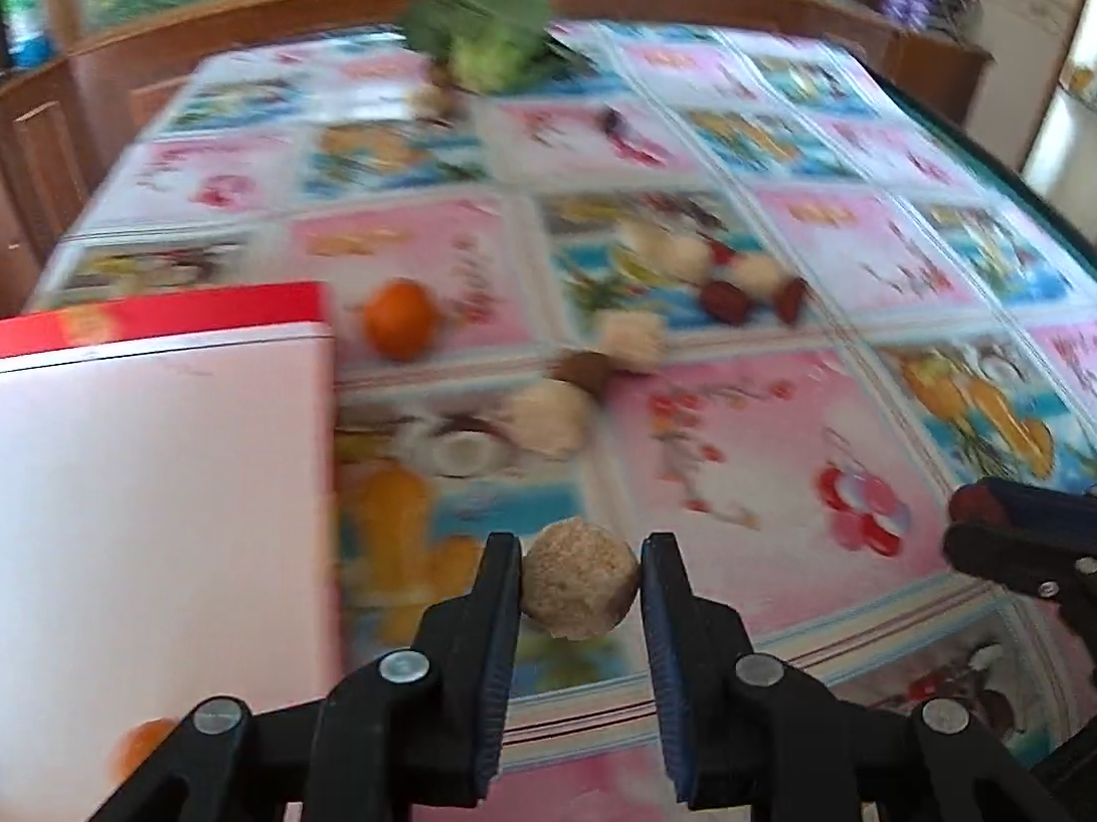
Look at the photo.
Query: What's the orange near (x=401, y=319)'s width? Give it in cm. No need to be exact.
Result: Something like 3 cm.
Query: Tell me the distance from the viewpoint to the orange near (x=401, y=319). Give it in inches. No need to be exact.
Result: About 9 in.
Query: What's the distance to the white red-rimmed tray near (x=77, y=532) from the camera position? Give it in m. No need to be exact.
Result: Depth: 0.17 m.
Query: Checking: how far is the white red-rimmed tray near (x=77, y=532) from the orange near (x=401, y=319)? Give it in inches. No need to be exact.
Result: That's roughly 6 in.
